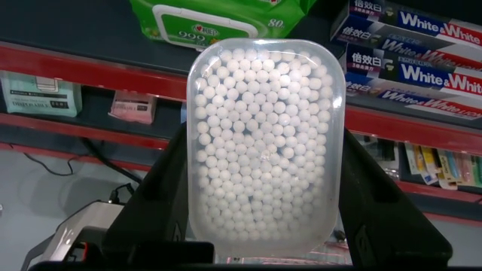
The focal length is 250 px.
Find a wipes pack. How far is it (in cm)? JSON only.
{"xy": [186, 22], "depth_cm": 27.7}
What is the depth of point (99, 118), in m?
0.721
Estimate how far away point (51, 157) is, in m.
1.268
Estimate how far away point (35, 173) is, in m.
1.252
